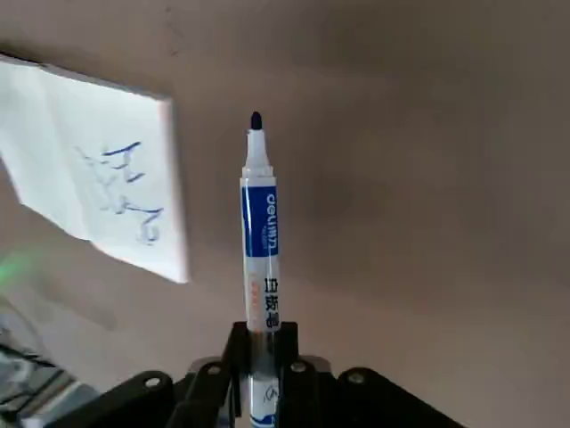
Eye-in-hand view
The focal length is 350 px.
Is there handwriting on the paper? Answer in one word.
Yes
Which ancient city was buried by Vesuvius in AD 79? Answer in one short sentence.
Pompeii was buried by Vesuvius in AD 79.
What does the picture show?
A black gripper holds an uncapped whiteboard marker upright above a brownish surface, with a white paper pad bearing blue handwriting to the left.
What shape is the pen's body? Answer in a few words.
A long, thin cylinder
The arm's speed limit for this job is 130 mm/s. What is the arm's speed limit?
The arm's speed limit is 130 mm/s.
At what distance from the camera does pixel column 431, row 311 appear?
26.7 cm
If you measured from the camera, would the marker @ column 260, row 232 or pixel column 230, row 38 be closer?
the marker @ column 260, row 232
